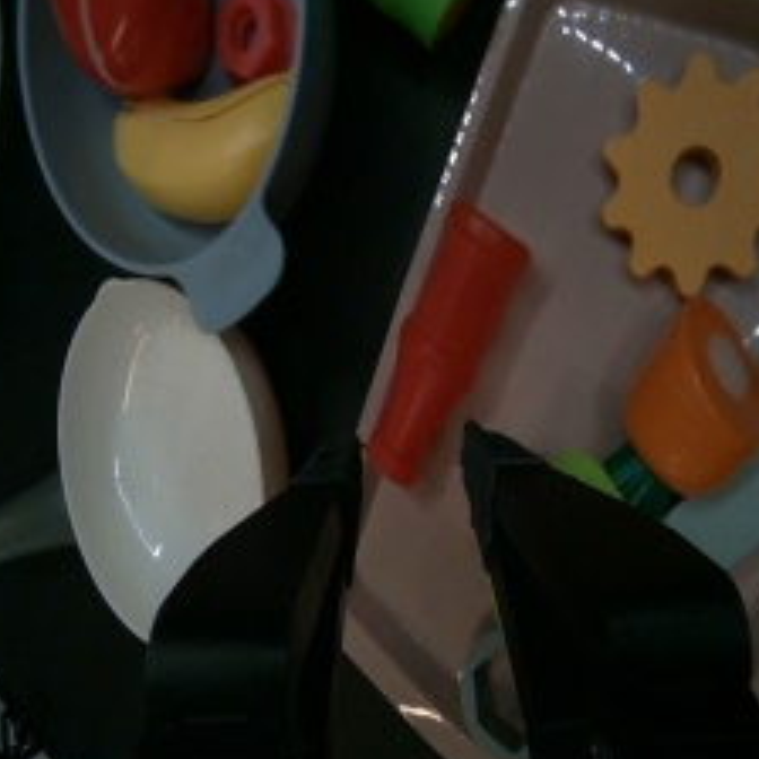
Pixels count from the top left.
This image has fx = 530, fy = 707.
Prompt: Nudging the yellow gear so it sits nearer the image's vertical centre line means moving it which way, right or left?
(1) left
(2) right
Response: 1

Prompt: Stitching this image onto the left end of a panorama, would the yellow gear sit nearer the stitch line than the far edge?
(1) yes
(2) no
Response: 1

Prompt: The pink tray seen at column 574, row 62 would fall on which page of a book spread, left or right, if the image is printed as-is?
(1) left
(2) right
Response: 2

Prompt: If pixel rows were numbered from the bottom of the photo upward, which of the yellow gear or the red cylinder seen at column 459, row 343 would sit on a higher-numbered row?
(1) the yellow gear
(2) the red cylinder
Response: 1

